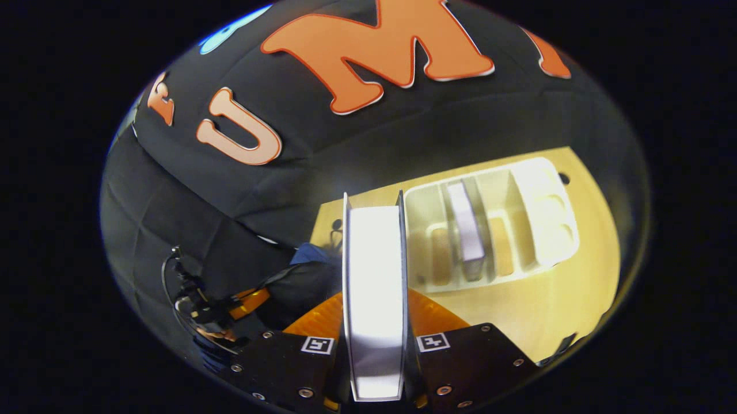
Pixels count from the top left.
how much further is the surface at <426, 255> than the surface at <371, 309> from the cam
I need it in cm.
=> approx. 40.2 centimeters
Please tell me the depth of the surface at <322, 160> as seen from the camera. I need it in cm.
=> approx. 53.3 centimeters
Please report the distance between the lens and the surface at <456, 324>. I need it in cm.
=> approx. 7.9 centimeters
